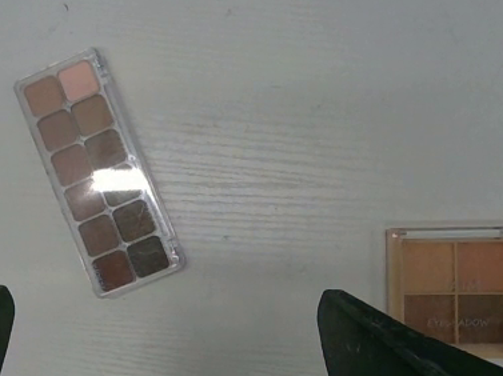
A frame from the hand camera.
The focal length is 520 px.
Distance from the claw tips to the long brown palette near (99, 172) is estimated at 15.2 cm.
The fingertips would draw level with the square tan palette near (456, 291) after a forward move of 6.6 cm.
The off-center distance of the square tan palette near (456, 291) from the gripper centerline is 14.5 cm right.
